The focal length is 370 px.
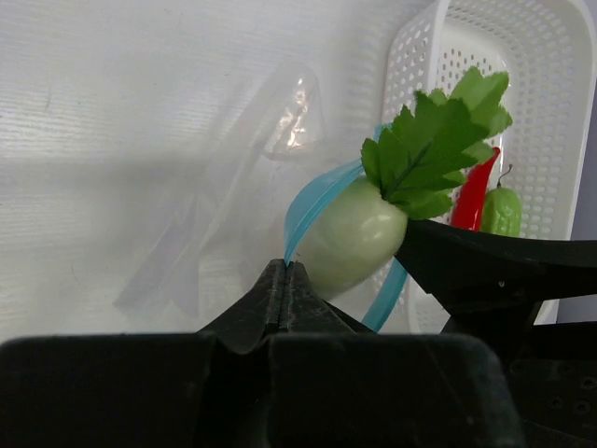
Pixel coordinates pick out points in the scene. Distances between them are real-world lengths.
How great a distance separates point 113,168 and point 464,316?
0.25 m

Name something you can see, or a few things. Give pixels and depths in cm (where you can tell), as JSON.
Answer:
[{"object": "red chili", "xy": [473, 191], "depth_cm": 41.3}, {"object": "clear zip-top bag", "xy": [234, 187]}]

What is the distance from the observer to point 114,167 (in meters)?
0.26

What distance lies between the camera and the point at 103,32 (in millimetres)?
246

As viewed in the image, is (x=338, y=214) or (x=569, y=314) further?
(x=569, y=314)

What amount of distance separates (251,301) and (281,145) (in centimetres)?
23.8

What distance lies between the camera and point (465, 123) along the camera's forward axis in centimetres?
11.3

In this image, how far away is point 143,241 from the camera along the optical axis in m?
0.28

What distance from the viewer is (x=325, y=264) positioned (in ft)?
0.51

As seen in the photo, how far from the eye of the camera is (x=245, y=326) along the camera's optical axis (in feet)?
0.27

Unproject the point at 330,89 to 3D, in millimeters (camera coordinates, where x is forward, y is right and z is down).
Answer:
(333, 27, -128)

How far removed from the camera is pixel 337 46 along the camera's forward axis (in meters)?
0.33

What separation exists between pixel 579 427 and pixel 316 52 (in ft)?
1.02

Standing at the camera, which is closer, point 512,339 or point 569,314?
point 512,339

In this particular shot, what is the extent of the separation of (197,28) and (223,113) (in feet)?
0.21

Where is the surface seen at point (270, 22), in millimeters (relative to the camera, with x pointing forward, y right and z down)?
(298, -26, -169)

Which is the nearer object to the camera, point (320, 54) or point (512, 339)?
point (512, 339)

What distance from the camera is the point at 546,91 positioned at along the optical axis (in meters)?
0.41
